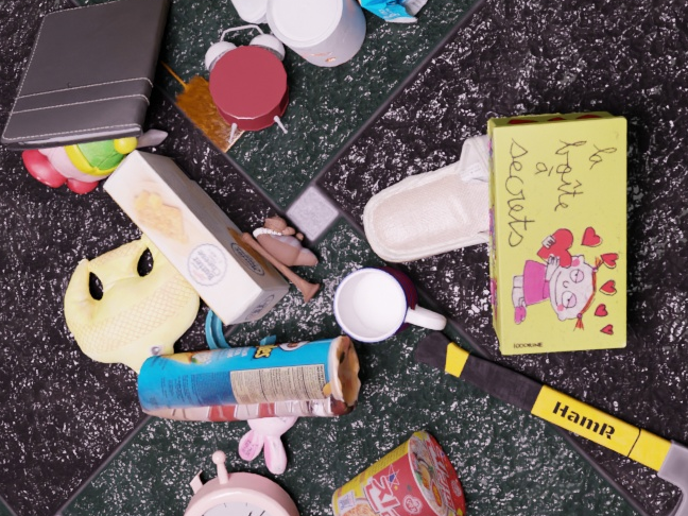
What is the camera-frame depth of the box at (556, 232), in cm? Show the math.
Edge pixels: (556, 114), (561, 352)
Physical span across the view ≈ 22.6 cm
Span in pixels = √((561 - 556)² + (352 - 114)²) = 238 px
Focal length ≈ 970 px
Distance = focal length · physical span / span in pixels = 970 · 22.6 / 238 = 92.1 cm
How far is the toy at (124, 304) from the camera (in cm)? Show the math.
Edge pixels: (83, 259), (168, 353)
Physical span across the view ≈ 14.3 cm
Span in pixels = √((168 - 83)² + (353 - 259)²) = 127 px
Distance = focal length · physical span / span in pixels = 970 · 14.3 / 127 = 109.2 cm
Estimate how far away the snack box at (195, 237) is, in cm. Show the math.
Edge pixels: (125, 157), (266, 313)
Physical span across the view ≈ 22.8 cm
Span in pixels = √((266 - 125)² + (313 - 157)²) = 210 px
Distance = focal length · physical span / span in pixels = 970 · 22.8 / 210 = 105.3 cm
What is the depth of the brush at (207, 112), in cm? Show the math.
Edge pixels: (162, 61), (236, 141)
Physical span across the view ≈ 12.2 cm
Span in pixels = √((236 - 162)² + (141 - 61)²) = 109 px
Distance = focal length · physical span / span in pixels = 970 · 12.2 / 109 = 108.6 cm
